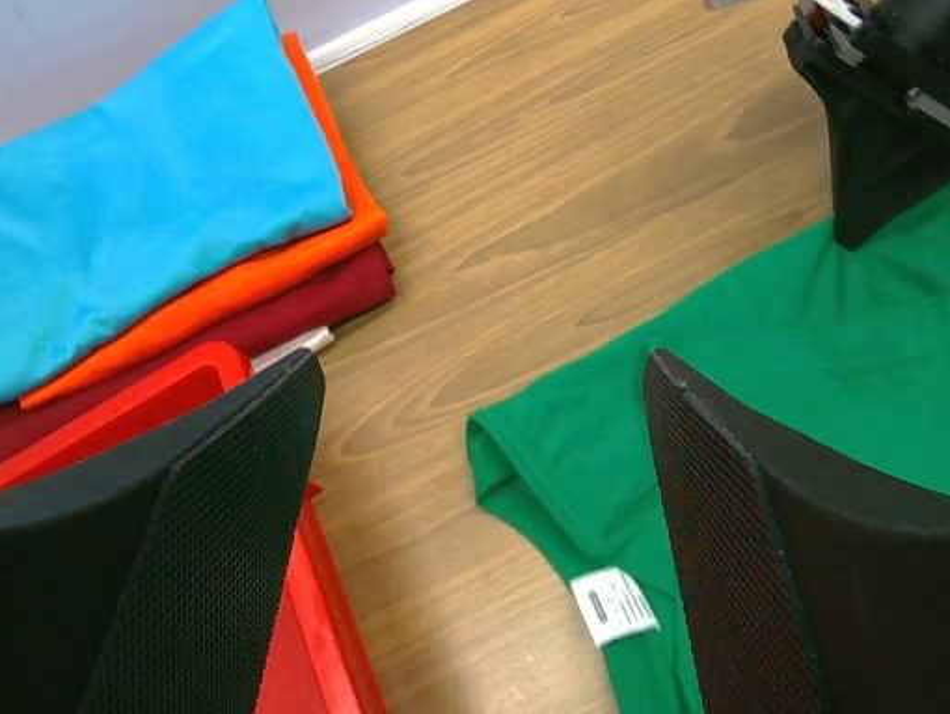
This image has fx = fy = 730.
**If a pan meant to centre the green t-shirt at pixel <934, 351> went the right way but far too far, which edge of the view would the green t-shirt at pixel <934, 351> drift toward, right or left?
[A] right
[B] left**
B

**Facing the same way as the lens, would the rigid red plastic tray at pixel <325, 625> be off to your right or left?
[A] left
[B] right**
A

